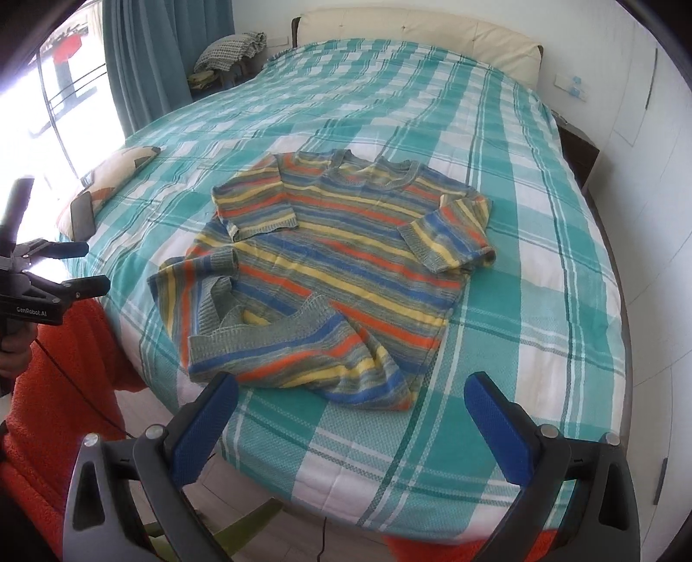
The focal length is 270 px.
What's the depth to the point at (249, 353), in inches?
~9.6 inches.
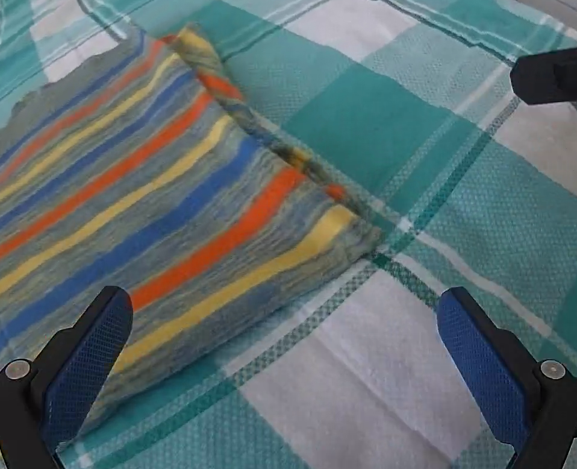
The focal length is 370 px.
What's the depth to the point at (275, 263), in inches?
~6.2 inches.
